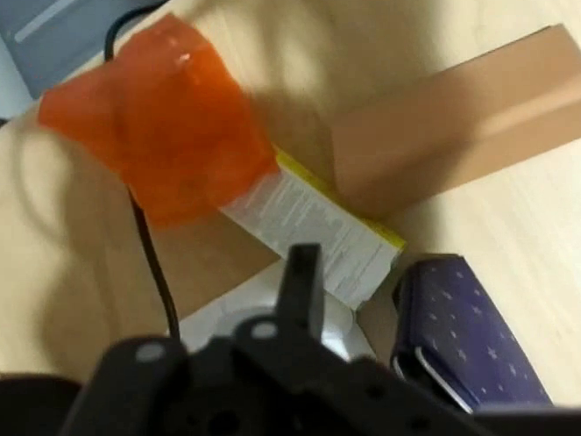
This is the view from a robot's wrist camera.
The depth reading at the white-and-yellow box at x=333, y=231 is 42.2 centimeters.
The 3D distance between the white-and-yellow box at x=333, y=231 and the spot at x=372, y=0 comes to 15.7 centimeters.
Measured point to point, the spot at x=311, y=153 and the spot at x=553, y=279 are 18.6 centimeters apart.
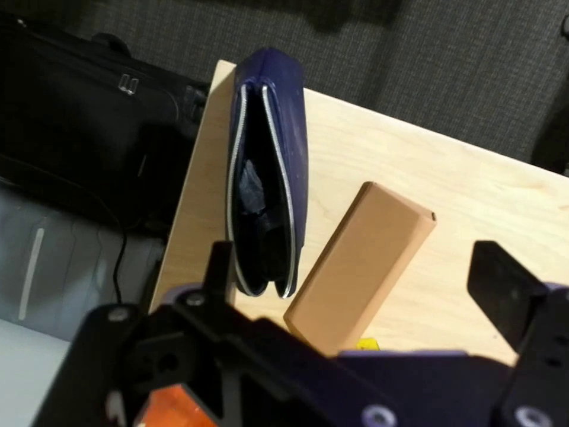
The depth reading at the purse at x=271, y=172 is 29.6 centimeters.
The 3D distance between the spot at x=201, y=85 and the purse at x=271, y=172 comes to 76.9 centimeters.
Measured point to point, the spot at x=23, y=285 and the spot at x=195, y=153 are 88.4 centimeters apart.
